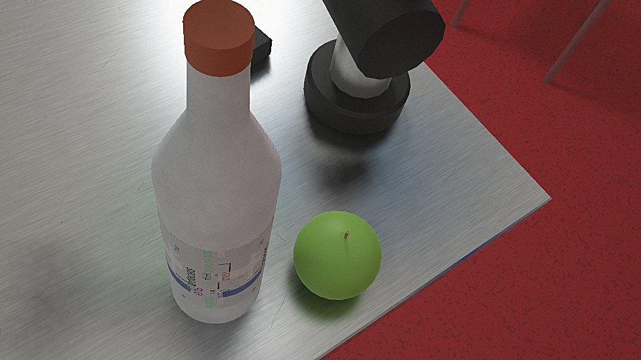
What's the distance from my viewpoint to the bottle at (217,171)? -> 0.30m
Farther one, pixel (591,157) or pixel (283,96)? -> pixel (591,157)
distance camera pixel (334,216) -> 0.47m
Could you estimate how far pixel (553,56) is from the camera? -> 2.07m
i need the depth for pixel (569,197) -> 1.76m
